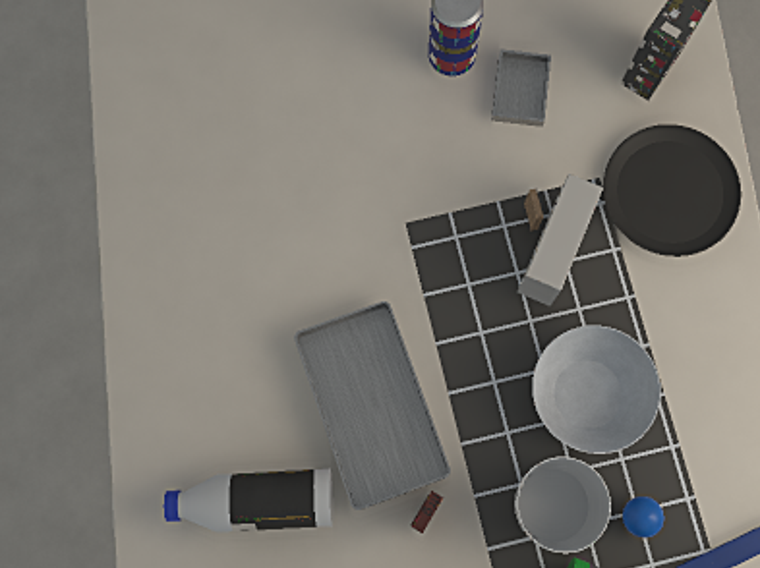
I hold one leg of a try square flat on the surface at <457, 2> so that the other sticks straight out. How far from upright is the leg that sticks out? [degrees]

Around 0°

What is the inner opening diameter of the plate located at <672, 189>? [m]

Around 0.145 meters

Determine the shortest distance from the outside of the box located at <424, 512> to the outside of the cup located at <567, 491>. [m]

Around 0.070 meters

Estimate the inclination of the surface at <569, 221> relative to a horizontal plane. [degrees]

Around 0°

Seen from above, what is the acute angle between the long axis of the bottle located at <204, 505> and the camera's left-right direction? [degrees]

Around 3°

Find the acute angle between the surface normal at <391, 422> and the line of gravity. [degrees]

Around 0°

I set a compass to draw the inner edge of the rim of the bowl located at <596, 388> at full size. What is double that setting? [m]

Around 0.124 meters

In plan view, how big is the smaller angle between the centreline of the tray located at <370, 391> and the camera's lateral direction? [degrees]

Around 70°

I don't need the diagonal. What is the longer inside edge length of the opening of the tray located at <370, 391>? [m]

Around 0.185 meters

